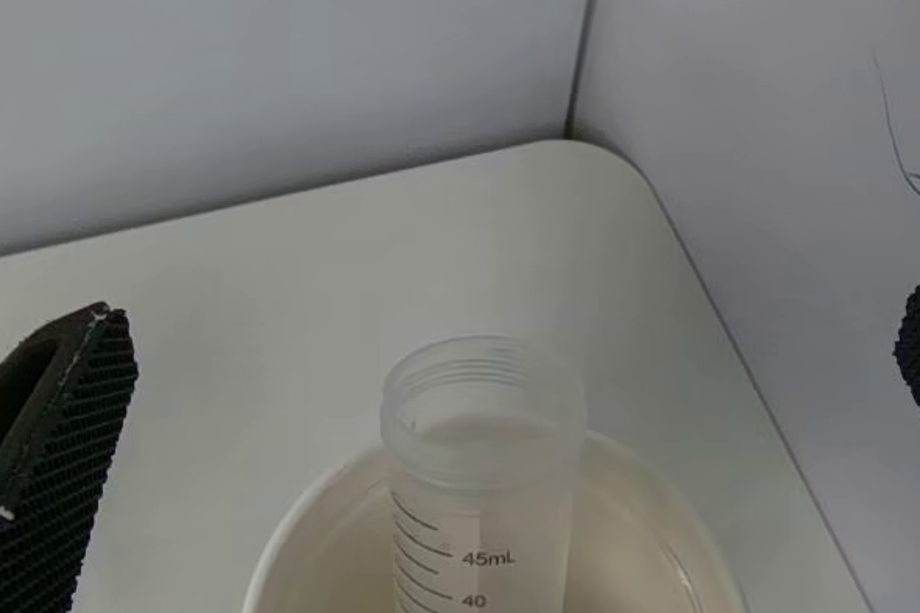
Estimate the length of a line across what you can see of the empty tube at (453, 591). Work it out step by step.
Actual size ≈ 2.7 cm
Opposite edges: (395, 591), (563, 591)
Apparent size = 563 − 395 = 168 px
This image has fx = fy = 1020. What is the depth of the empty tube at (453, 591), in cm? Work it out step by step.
Depth = focal length × actual size ÷ apparent size = 1020 × 2.7 ÷ 168 = 16.4 cm
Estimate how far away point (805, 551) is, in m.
0.256
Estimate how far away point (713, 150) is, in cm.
26.0
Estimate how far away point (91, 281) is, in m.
0.295
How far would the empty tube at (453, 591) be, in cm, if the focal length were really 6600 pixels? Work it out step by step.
Depth = focal length × actual size ÷ apparent size = 6600 × 2.7 ÷ 168 = 106.1 cm
